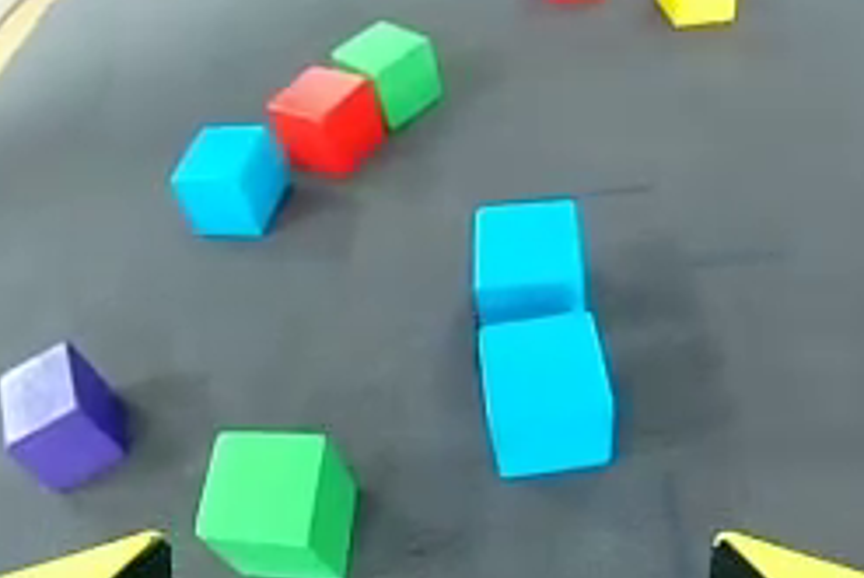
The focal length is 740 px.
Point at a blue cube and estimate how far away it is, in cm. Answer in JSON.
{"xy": [550, 397], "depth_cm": 17.2}
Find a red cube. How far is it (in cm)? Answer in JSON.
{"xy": [323, 120], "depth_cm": 26.6}
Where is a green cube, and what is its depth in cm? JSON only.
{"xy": [386, 50], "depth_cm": 28.9}
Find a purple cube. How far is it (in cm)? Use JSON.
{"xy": [61, 408], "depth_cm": 19.1}
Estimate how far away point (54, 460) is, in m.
0.20
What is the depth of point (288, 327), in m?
0.24
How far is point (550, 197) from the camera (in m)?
0.26
